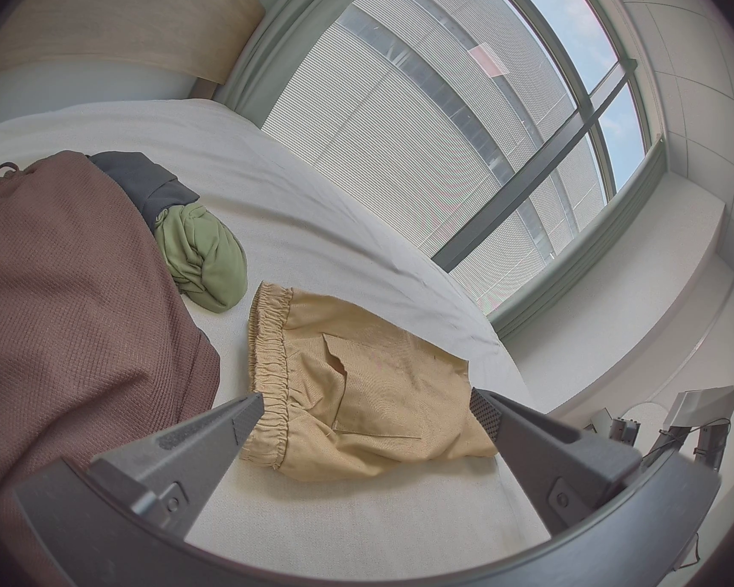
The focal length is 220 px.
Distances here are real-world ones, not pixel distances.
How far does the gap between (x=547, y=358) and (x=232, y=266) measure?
2185mm

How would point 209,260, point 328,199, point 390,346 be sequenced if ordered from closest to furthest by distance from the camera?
1. point 209,260
2. point 390,346
3. point 328,199

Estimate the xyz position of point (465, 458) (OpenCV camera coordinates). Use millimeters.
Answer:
(160, 268, 291)

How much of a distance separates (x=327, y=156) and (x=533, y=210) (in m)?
1.390

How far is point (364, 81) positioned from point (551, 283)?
1908 mm

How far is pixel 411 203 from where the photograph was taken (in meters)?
1.225

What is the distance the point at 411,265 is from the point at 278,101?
99.5 cm

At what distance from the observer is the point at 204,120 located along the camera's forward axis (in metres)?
0.451

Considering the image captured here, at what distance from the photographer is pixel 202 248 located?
0.183 metres

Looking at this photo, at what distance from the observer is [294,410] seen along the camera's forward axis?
150 millimetres

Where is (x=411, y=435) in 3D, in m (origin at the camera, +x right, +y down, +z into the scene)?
(0.047, 0.153, 0.211)

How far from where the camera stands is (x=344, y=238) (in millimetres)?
522

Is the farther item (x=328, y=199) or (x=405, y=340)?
(x=328, y=199)

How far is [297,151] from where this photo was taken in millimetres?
953

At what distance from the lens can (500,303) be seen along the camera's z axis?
171.3 centimetres

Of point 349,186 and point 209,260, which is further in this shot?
point 349,186

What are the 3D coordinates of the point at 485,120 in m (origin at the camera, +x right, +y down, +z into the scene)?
(0.682, -0.977, 0.955)

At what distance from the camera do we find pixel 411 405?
243mm

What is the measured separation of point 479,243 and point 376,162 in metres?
0.825

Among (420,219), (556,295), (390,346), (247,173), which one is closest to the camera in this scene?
(390,346)

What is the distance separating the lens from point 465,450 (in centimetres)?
26.1

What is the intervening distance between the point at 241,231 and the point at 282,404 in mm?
263

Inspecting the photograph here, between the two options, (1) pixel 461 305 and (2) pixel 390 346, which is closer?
(2) pixel 390 346
